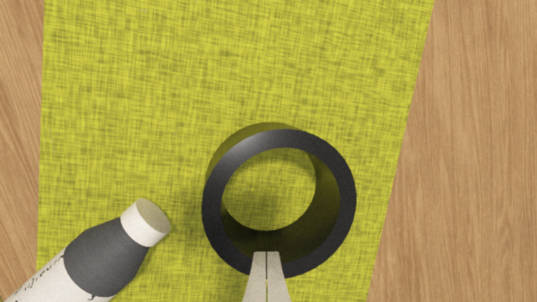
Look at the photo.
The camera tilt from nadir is 14°.
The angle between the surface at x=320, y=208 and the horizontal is 90°.
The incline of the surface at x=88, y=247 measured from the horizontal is 47°.
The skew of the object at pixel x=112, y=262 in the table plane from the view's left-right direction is 41°.
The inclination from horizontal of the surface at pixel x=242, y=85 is 0°.
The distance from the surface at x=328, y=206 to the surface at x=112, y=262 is 6 inches.
